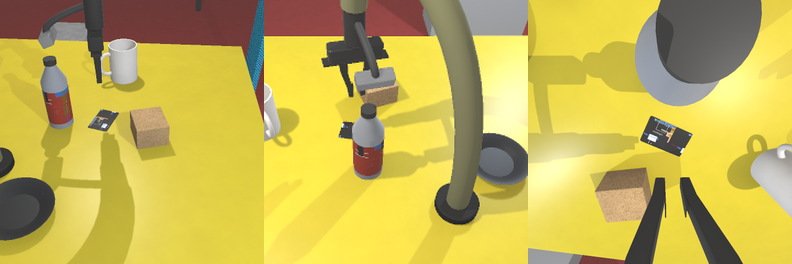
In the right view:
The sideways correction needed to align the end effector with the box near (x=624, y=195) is 7 cm left.
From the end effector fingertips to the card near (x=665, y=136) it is 12 cm.
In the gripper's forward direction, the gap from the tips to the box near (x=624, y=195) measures 6 cm.
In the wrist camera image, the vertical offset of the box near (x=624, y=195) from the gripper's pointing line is 9 cm down.
